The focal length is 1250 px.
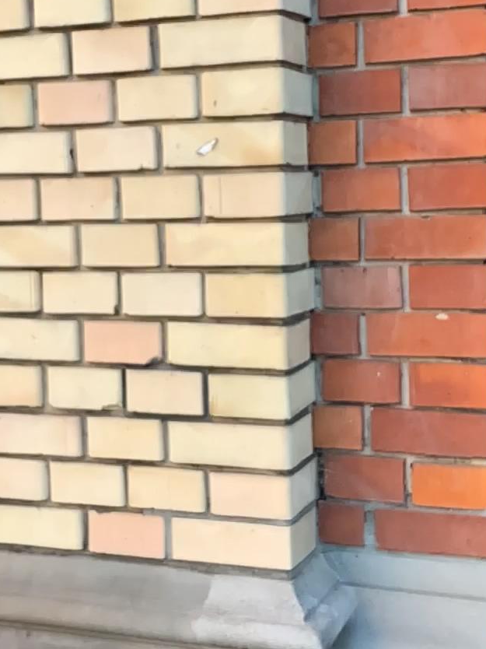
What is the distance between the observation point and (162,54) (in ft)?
5.60

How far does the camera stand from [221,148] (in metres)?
1.69

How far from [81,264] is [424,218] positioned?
495 millimetres

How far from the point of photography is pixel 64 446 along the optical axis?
6.04ft

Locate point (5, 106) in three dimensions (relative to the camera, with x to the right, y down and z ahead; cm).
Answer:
(-35, -32, 180)

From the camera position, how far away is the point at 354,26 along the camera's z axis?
5.73 feet

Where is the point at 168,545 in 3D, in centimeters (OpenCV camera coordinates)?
(-11, 31, 179)

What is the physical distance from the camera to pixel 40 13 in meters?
1.77

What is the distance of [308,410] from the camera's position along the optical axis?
184cm

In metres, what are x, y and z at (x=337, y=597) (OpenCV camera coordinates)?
(0.13, 0.37, 1.74)

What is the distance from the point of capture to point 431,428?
1.78 m

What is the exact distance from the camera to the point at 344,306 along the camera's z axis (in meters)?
1.81

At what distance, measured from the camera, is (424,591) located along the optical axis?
1.78 metres
